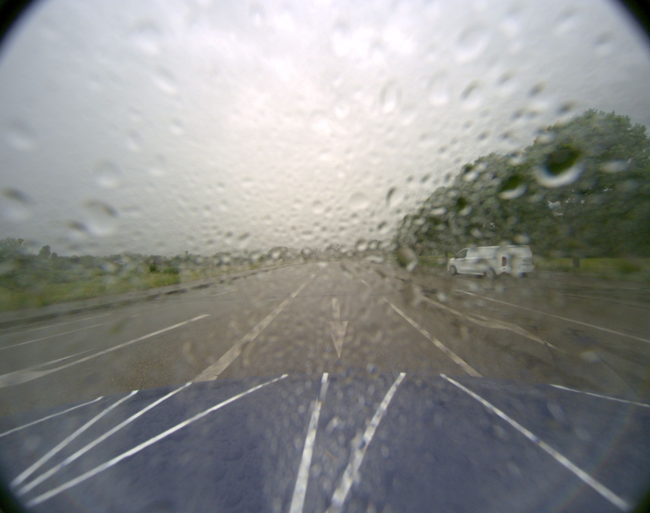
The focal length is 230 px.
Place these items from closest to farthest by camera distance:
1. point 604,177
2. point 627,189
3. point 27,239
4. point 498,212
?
point 604,177 → point 627,189 → point 498,212 → point 27,239

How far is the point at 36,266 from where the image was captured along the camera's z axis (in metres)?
30.1

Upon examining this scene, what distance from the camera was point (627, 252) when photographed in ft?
120

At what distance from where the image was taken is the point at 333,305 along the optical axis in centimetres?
776

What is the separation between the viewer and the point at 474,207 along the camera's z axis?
931 inches

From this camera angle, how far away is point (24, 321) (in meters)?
7.20

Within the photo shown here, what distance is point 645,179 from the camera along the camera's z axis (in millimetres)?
12800

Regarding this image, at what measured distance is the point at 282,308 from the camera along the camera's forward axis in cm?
755

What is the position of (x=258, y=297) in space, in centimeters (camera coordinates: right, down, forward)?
(-302, 169, 1011)

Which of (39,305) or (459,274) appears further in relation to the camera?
(459,274)

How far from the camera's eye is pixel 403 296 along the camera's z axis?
8900 mm

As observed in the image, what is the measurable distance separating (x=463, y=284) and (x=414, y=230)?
3419 centimetres

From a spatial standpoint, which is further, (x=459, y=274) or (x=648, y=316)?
(x=459, y=274)

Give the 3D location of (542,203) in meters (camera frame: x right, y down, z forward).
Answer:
(14.63, -3.79, 15.48)

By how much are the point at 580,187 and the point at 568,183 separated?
35.0 inches

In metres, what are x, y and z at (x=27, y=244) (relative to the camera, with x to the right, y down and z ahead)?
(-37.76, -1.85, 28.88)

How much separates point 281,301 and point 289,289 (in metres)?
3.46

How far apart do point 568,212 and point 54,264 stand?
57687 millimetres

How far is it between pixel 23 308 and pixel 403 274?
20.3 metres

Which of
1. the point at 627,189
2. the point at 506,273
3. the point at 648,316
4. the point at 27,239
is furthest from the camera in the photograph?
the point at 27,239

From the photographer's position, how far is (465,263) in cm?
1475

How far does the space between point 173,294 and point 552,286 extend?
18732 mm
